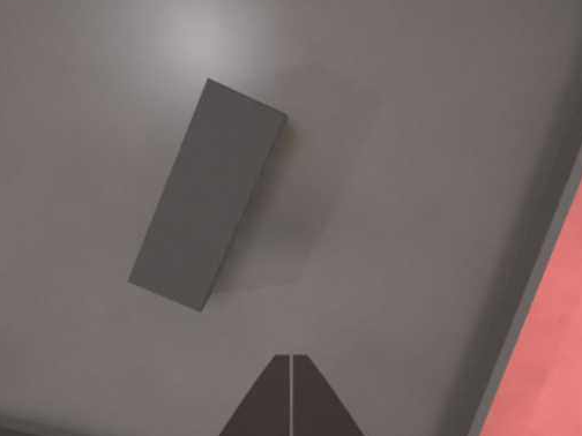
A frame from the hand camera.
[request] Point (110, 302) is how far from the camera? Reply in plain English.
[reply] From the viewpoint of this photo, point (110, 302) is 187 mm away.
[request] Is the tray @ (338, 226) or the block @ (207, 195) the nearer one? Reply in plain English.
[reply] Of the tray @ (338, 226) and the block @ (207, 195), nearest the camera position is the block.
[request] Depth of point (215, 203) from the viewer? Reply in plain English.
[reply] The distance from the camera to point (215, 203) comes out to 157 mm.
